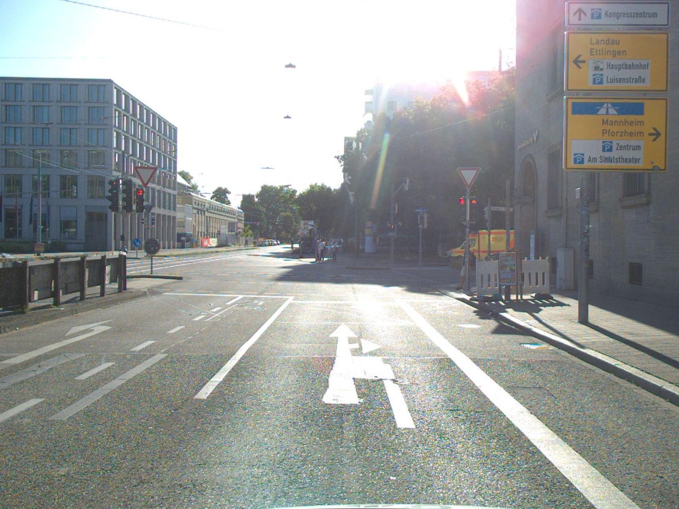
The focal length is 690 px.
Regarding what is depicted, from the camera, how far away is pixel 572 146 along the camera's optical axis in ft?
43.1

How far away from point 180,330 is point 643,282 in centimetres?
1174

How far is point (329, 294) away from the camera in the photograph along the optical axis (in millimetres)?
21531

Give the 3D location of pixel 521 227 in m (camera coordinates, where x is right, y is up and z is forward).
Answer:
(7.80, 1.11, 29.05)

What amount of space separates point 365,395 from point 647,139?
8.99 m

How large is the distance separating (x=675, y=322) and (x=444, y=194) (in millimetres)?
46475

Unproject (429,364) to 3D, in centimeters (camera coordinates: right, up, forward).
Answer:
(119, -138, 903)

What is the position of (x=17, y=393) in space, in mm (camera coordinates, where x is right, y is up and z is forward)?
(-3164, -1301, 6849)

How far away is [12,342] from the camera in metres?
9.95

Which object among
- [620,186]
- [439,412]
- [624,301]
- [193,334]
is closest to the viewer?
[439,412]

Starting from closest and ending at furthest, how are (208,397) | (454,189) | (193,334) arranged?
(208,397), (193,334), (454,189)

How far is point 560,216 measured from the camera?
23645 mm

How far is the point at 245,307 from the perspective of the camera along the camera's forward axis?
16.5m

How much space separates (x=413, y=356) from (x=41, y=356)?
16.2 ft

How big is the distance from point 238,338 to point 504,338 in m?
4.55

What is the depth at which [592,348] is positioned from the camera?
10.1m

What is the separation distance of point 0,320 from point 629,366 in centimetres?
991

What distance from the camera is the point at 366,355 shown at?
32.1 feet

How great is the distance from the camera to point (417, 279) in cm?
3171

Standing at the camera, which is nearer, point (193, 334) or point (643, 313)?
point (193, 334)

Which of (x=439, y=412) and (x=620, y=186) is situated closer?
(x=439, y=412)

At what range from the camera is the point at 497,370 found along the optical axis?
28.4 ft
